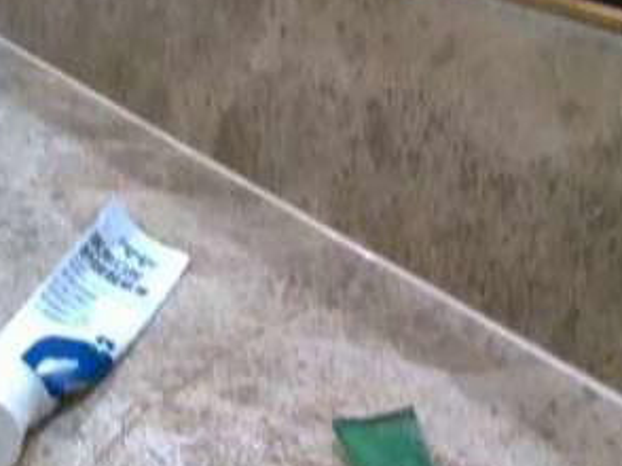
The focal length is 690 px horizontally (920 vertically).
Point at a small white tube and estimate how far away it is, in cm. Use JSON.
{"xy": [83, 318], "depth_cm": 32.3}
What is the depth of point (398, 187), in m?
0.380
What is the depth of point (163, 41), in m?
0.482
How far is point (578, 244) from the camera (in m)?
0.322
